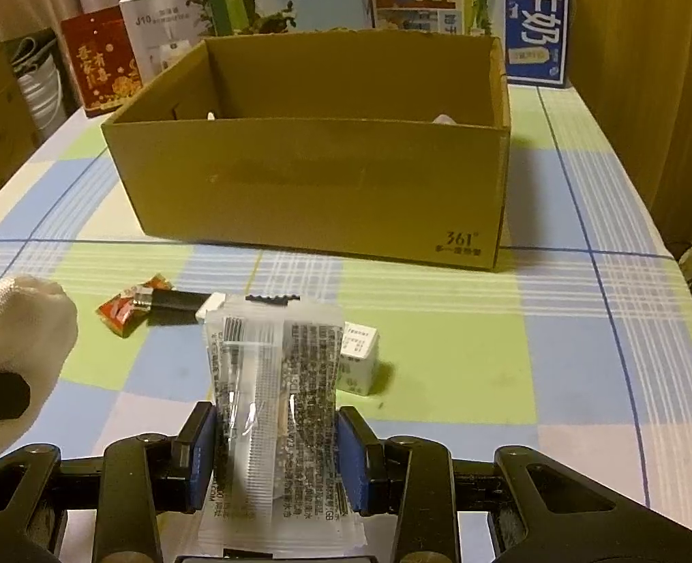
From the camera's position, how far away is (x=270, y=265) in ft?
1.436

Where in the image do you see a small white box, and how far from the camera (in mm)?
(359, 355), 311 mm

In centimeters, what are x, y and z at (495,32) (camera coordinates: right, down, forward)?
(21.4, -33.8, 62.0)

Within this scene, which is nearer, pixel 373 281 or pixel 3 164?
pixel 373 281

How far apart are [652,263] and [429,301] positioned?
0.714 feet

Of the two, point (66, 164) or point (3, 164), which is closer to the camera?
point (66, 164)

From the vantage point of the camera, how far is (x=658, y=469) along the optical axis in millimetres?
268

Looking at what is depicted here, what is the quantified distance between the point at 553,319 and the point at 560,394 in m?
0.069

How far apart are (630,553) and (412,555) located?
0.032 m

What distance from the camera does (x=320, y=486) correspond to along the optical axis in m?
0.126

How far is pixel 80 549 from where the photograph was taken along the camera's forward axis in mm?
224

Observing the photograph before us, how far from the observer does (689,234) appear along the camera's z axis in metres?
0.924

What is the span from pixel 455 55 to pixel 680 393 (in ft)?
1.236

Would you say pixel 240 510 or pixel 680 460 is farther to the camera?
pixel 680 460

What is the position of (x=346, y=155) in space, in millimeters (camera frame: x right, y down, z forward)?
(2, -91, 362)

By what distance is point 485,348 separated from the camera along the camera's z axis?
0.355 meters

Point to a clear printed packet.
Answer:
(277,403)

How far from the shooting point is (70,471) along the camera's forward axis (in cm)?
7.8

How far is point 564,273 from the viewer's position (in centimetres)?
40.2
